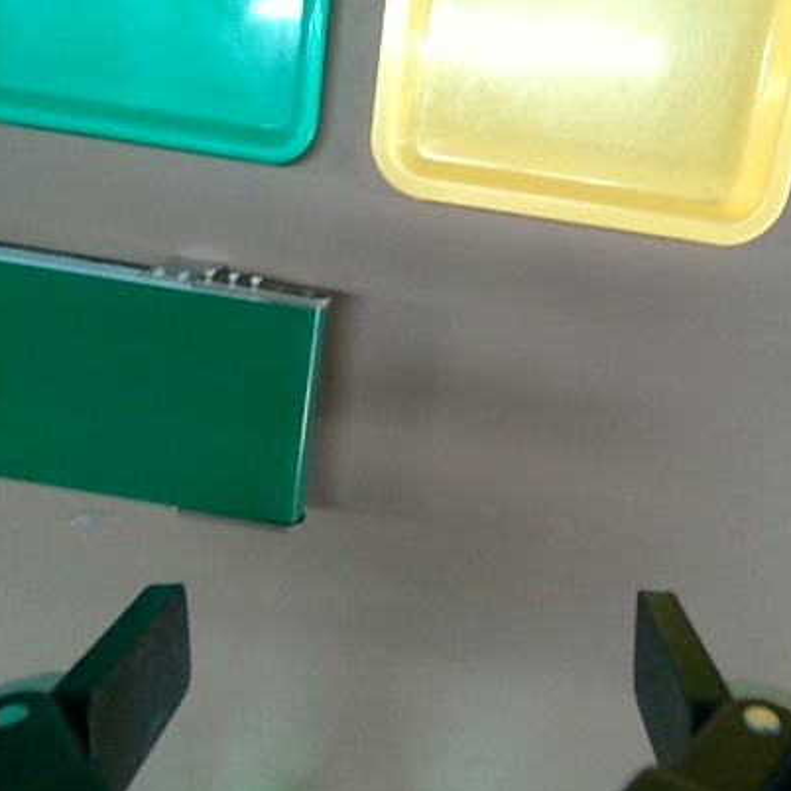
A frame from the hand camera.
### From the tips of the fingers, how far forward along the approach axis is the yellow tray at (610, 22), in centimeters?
34.1

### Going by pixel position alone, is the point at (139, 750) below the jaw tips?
yes

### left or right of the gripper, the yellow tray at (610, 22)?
right

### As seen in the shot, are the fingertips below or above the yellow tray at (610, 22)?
below

